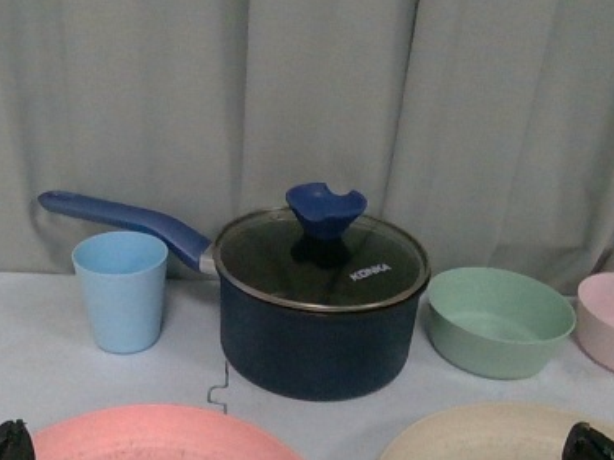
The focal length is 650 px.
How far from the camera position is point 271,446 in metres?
0.414

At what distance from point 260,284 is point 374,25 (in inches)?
8.51

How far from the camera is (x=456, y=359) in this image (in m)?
0.553

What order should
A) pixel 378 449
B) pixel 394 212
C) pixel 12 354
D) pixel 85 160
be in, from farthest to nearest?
pixel 394 212
pixel 85 160
pixel 12 354
pixel 378 449

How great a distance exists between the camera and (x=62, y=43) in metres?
0.516

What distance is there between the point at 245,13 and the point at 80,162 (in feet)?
0.616

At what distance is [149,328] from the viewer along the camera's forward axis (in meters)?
0.530

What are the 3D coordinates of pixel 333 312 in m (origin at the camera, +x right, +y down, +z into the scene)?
(0.018, 0.058, 0.458)

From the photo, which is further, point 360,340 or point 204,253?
point 204,253

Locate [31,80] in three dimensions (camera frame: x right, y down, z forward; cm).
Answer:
(-22.9, -12.5, 53.1)

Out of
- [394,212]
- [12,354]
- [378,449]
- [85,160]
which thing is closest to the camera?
[378,449]

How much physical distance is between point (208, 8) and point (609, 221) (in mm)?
396

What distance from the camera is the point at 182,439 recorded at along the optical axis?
430 millimetres

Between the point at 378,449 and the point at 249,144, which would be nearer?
the point at 378,449

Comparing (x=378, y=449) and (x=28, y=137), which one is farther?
(x=28, y=137)

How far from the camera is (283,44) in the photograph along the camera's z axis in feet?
1.707

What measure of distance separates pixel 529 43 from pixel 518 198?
0.469 ft

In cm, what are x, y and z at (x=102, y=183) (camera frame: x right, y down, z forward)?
(-18.2, -4.2, 56.9)

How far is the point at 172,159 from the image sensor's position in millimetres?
563

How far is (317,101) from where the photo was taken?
1.803ft

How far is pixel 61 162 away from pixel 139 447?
0.897ft

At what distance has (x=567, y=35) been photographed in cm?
54.7

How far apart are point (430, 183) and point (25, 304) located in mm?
385
